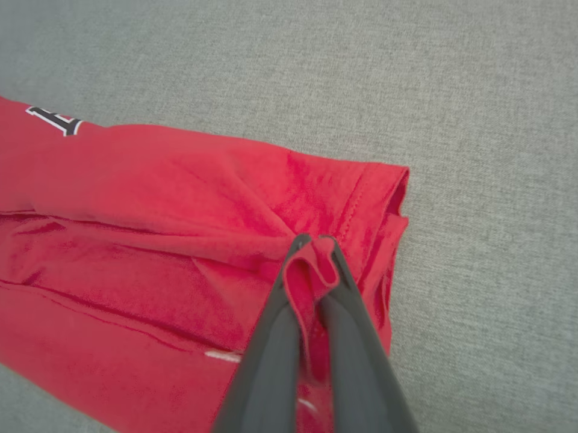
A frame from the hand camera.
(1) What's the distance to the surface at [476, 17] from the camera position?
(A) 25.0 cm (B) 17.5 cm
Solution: B
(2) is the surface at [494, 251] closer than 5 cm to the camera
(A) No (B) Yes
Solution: A
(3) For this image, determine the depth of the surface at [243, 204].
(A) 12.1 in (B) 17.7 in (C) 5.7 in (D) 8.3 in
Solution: C
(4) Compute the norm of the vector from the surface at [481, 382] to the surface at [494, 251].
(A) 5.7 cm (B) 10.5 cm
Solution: A
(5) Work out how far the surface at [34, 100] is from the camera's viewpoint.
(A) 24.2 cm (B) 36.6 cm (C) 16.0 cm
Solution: A
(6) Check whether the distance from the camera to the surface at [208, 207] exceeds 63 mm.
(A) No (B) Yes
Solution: B
